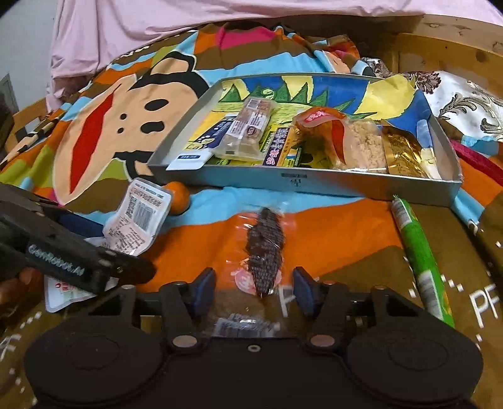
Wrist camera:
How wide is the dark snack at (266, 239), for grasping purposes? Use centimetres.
2.5 cm.

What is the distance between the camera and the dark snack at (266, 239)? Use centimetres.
17.4 cm.

